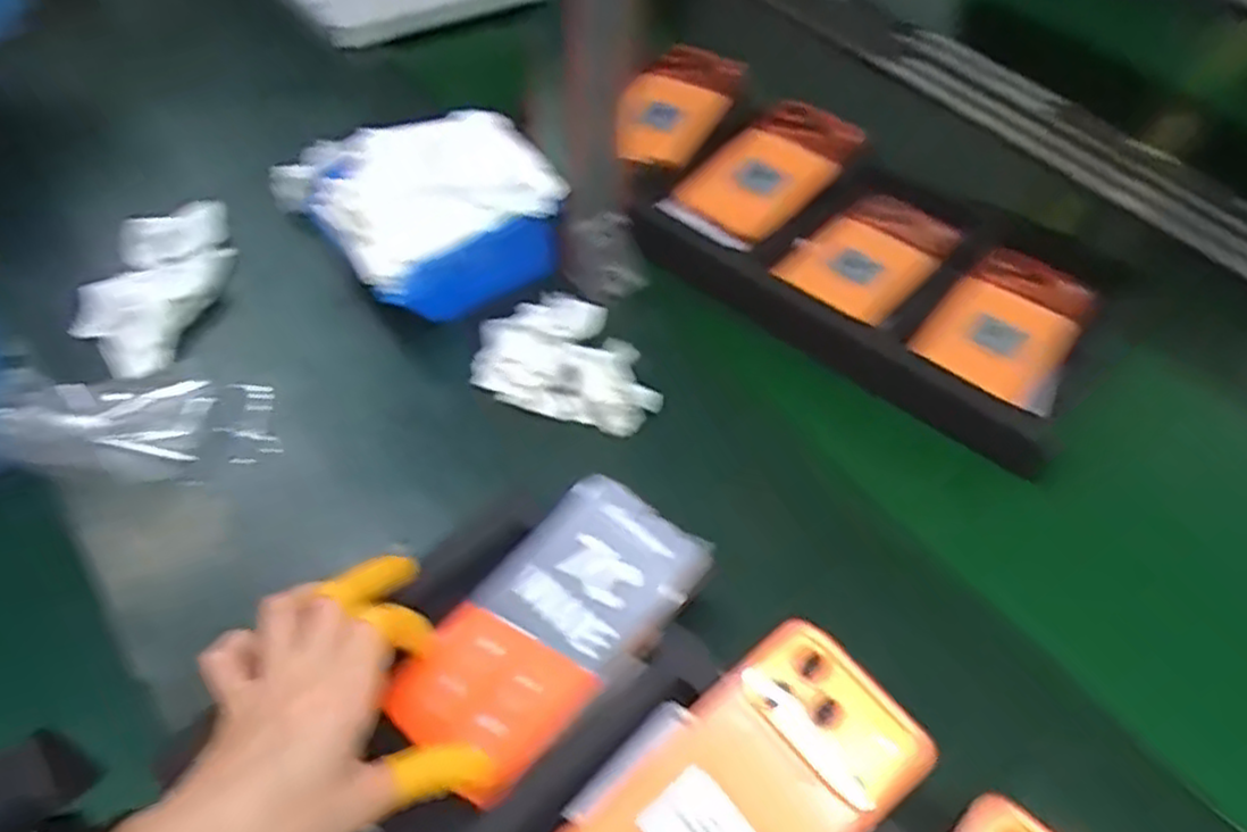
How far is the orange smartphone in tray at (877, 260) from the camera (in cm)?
61.5
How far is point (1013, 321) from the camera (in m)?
0.571
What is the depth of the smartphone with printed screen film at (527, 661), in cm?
40.0
